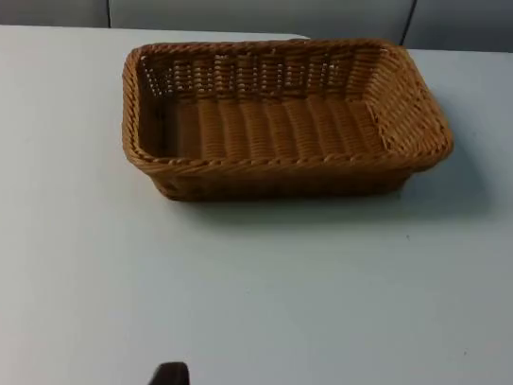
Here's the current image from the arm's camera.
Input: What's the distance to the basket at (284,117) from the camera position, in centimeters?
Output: 64.4 centimeters
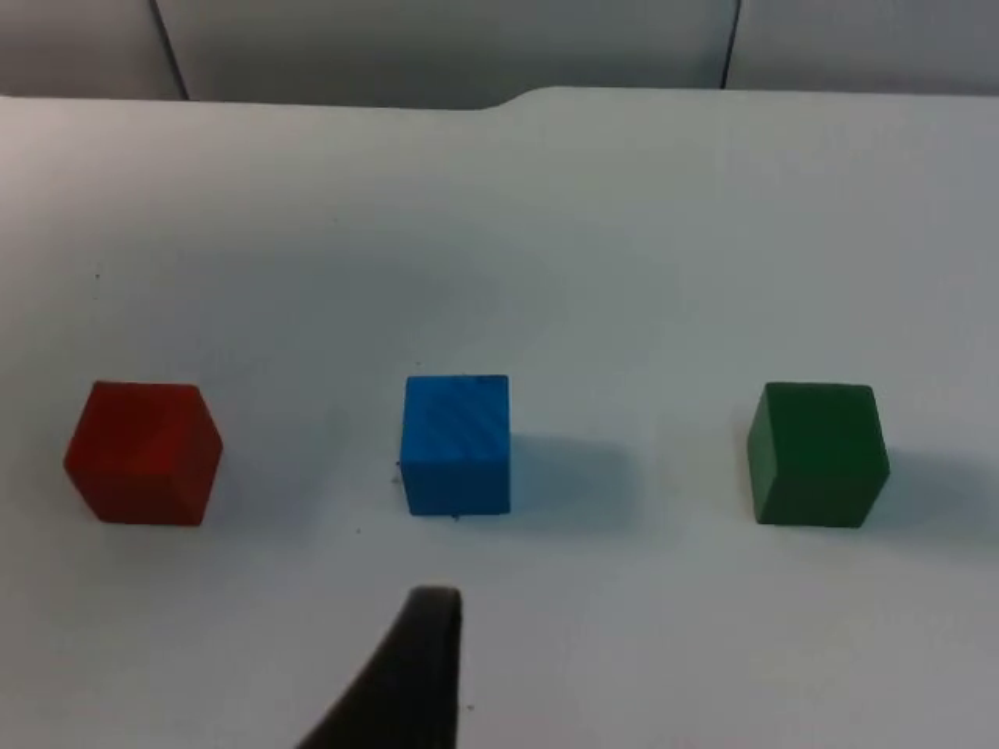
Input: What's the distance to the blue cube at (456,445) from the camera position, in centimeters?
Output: 42.8 centimeters
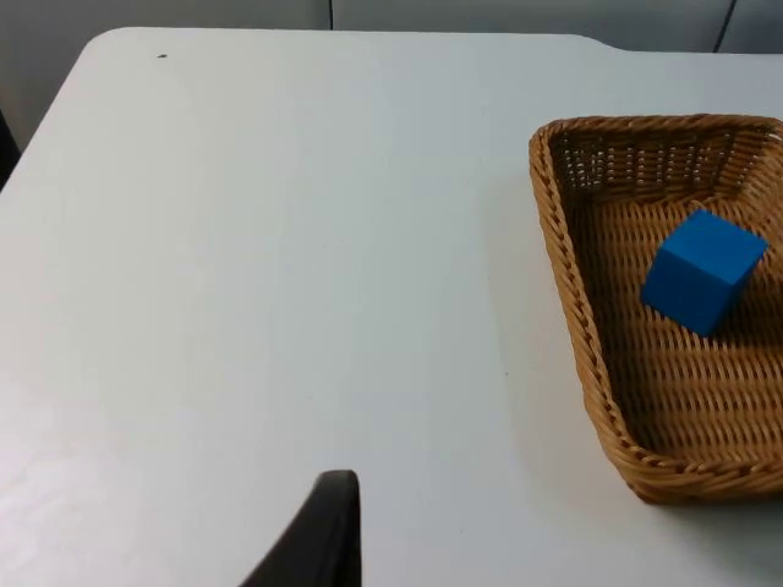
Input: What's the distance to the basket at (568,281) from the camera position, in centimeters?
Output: 45.7 centimeters
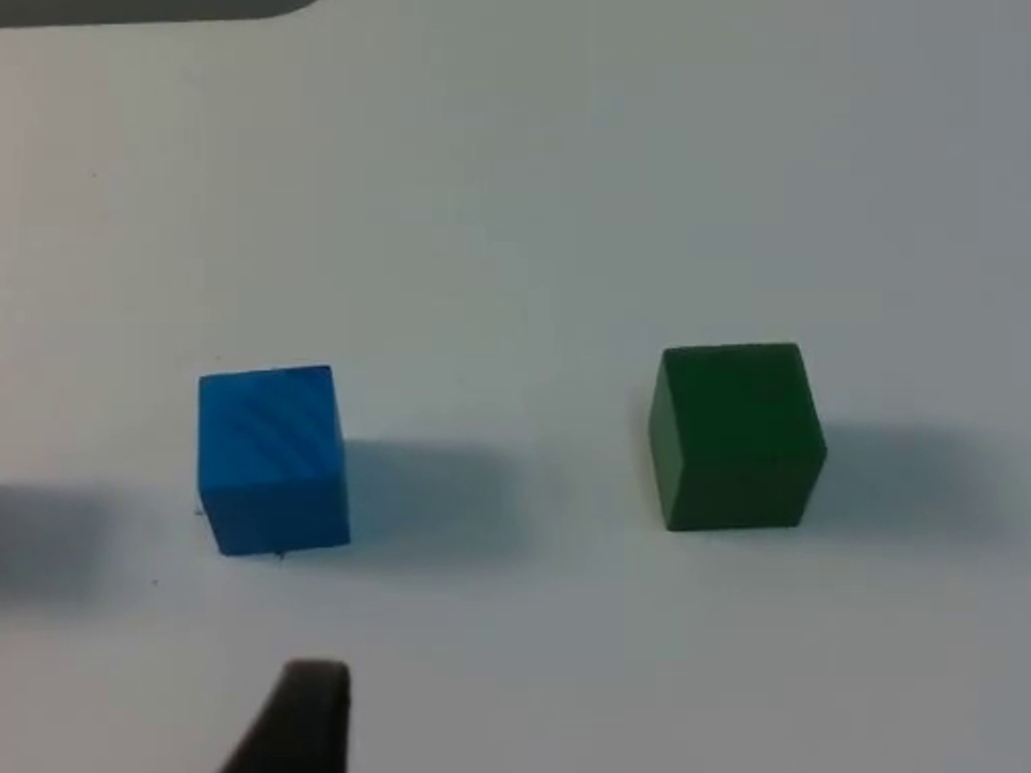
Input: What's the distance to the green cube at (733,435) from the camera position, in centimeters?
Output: 42.3 centimeters
